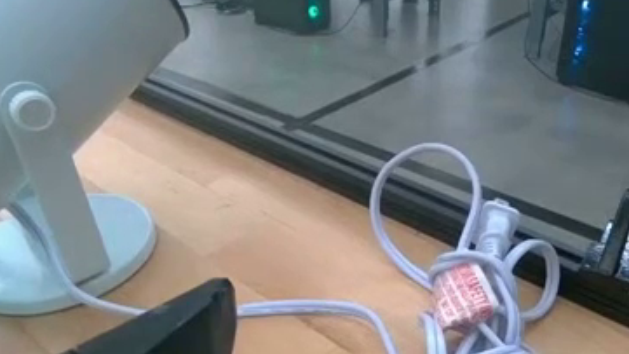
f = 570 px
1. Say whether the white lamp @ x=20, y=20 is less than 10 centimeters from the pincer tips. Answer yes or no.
no
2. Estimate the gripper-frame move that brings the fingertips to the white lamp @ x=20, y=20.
left by 16.5 centimeters, up by 5.6 centimeters, forward by 15.8 centimeters
